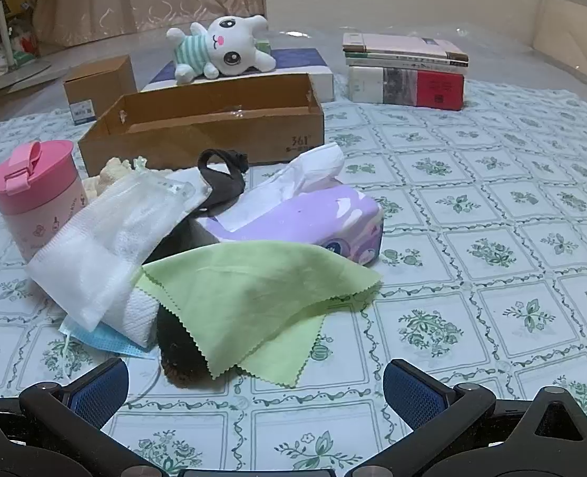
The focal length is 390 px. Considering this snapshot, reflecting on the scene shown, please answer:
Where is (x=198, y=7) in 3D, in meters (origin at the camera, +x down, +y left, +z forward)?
(-1.330, 0.503, 1.922)

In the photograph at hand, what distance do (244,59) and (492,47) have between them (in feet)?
3.77

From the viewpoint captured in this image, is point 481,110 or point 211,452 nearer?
point 211,452

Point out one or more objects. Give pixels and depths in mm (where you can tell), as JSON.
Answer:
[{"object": "purple tissue pack", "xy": [310, 220], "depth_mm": 300}, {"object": "white plush bunny", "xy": [226, 46], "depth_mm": 640}, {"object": "white mesh pouch", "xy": [120, 241]}, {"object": "black strap", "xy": [223, 172]}, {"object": "open cardboard tray", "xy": [205, 125], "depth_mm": 477}, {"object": "green cloth", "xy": [257, 294], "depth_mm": 264}]

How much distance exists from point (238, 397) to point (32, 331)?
0.687ft

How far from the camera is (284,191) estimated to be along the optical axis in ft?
1.07

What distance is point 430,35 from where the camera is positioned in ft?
4.31

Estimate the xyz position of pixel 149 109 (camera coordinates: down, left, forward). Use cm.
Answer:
(-23.9, 25.6, 65.8)

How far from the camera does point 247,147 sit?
49.9 cm

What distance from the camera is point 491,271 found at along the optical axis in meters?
0.35

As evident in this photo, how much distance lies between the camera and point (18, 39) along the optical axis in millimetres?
1642

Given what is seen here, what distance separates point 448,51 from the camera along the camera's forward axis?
0.65 meters

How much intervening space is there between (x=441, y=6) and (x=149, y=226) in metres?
1.60

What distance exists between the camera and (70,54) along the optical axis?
5.627 ft

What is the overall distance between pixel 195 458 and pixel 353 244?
20.3 cm

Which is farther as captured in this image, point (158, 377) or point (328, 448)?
point (158, 377)

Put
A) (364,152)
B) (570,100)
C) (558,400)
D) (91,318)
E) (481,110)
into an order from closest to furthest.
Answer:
(558,400) → (91,318) → (364,152) → (481,110) → (570,100)

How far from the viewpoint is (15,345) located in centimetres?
28.7
